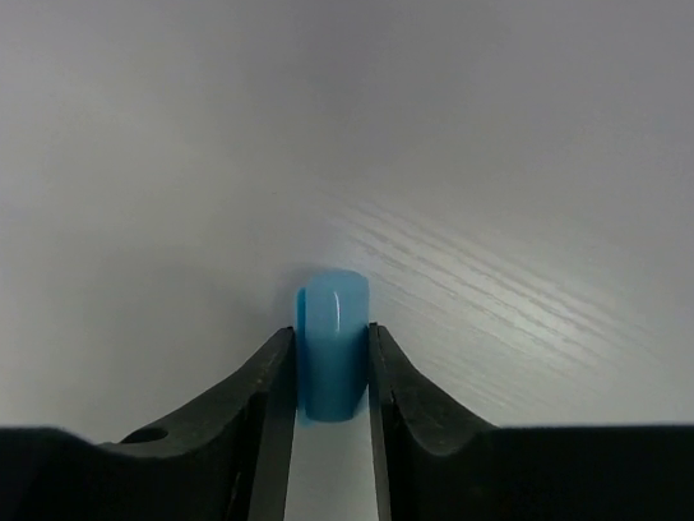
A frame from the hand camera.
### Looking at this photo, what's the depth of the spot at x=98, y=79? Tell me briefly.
Depth: 5.7 in.

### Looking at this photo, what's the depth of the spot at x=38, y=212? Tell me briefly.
Depth: 5.7 in.

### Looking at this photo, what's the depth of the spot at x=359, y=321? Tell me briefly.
Depth: 5.6 in.

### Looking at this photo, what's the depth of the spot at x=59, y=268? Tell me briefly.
Depth: 5.7 in.

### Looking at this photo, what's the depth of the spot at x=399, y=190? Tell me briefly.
Depth: 6.1 in.

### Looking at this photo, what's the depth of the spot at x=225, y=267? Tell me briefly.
Depth: 5.9 in.

